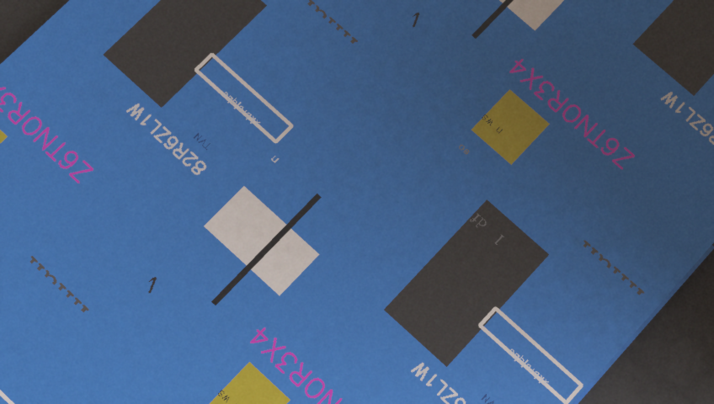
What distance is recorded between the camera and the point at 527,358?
35.2 cm

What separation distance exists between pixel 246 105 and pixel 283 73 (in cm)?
1.2

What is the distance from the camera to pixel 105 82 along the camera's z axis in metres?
0.36

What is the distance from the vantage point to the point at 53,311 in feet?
1.14

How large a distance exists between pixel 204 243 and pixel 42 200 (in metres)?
0.04

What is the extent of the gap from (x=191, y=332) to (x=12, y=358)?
41mm

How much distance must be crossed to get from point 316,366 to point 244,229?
37 millimetres

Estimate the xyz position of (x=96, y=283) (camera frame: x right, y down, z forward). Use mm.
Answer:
(-60, 19, 351)

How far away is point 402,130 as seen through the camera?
366 mm

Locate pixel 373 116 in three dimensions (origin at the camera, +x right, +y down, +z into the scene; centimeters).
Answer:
(0.4, -2.1, 36.6)

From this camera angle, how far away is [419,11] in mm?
374

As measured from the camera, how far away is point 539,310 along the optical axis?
13.99 inches

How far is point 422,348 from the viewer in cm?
35.1

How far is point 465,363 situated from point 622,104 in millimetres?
76

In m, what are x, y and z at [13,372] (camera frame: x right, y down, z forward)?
(-0.078, 0.039, 0.344)

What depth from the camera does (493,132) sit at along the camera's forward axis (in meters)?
0.37

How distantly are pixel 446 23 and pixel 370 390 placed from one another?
9.3 cm

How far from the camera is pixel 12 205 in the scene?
35.5cm
